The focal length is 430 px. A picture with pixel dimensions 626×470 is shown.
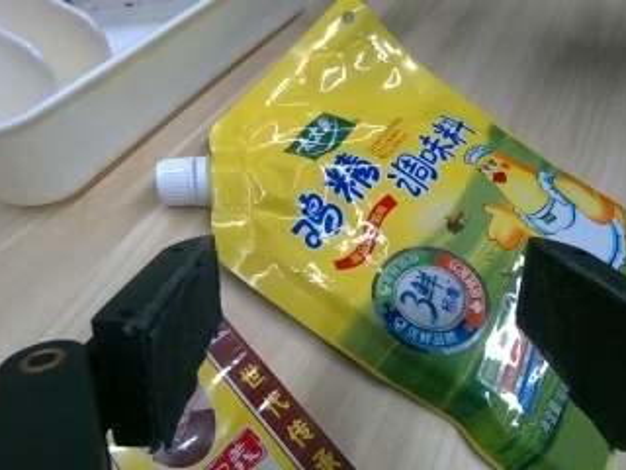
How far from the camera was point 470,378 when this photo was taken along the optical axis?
0.460 ft

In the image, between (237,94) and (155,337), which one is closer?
(155,337)

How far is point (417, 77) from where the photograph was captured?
0.724 ft

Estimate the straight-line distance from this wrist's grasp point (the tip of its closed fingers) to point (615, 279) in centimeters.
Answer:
5.6

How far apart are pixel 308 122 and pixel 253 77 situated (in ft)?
0.198

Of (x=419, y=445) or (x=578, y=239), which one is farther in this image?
(x=578, y=239)

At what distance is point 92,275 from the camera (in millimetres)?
170

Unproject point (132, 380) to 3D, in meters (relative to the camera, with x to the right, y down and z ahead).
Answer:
(-0.026, 0.021, 0.063)

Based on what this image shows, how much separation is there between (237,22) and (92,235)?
0.125 metres

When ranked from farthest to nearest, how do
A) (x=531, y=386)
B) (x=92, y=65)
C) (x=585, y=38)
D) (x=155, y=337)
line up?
(x=585, y=38), (x=92, y=65), (x=531, y=386), (x=155, y=337)

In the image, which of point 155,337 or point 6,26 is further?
point 6,26

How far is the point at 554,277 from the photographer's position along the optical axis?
0.282 feet

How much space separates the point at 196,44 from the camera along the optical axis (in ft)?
0.641

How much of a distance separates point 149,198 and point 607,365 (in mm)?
176

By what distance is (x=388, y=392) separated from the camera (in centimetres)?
15.5

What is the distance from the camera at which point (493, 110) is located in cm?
24.5

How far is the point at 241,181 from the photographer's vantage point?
0.181m

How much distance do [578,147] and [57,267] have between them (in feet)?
0.874

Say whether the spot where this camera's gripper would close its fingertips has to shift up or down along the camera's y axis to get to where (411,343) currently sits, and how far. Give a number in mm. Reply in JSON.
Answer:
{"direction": "down", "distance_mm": 30}

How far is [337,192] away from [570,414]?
11.6 cm

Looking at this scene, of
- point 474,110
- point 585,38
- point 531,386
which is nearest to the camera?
point 531,386

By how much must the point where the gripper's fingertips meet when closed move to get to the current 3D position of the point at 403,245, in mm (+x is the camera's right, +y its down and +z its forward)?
(21, -3, 53)

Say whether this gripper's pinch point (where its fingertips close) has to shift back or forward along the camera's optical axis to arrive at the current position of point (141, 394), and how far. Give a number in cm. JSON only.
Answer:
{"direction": "back", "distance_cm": 5.0}

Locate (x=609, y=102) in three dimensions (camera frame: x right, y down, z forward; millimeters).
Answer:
(188, -84, 258)

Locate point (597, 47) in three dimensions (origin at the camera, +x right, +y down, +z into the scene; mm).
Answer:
(203, -133, 290)

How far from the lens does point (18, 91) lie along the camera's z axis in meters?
0.168
